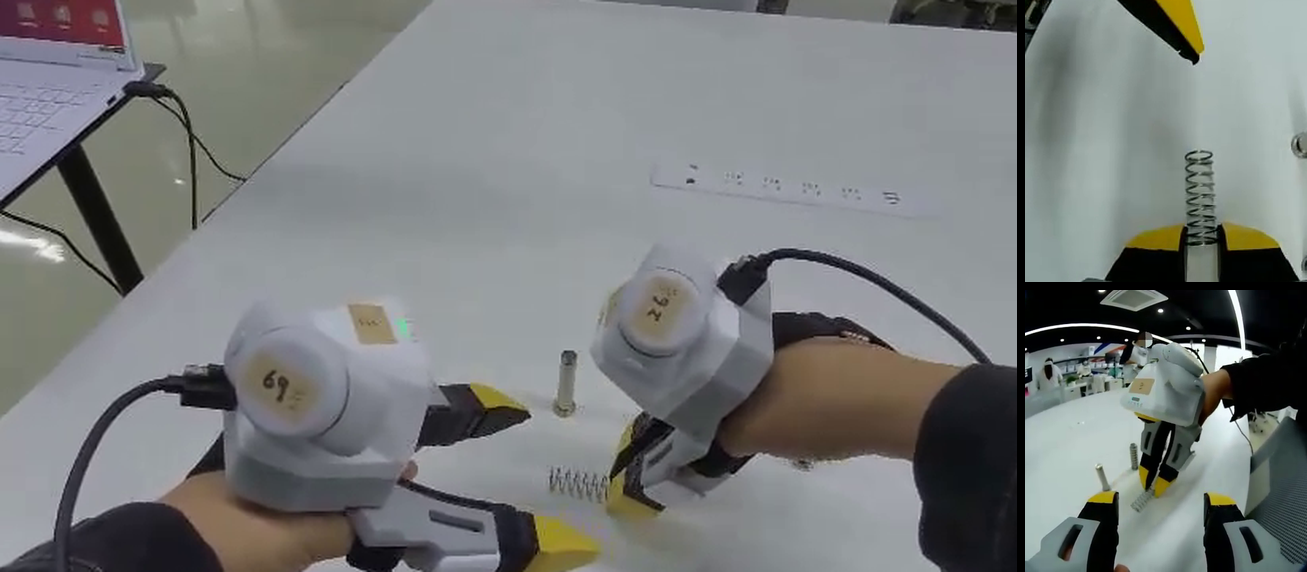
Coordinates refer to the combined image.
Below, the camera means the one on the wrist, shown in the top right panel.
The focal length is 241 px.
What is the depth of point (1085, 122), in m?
0.149
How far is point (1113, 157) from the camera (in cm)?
13.9
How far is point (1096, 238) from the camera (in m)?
0.119
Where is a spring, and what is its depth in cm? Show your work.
Position in the image: (1200, 187)
Opposite edges: (1186, 198), (1214, 197)
Apparent size = √((1214 − 1186)² + (198 − 197)²) = 28 px
Actual size ≈ 1.6 cm
Distance = focal length × actual size ÷ apparent size = 241 × 1.6 ÷ 28 = 13.8 cm
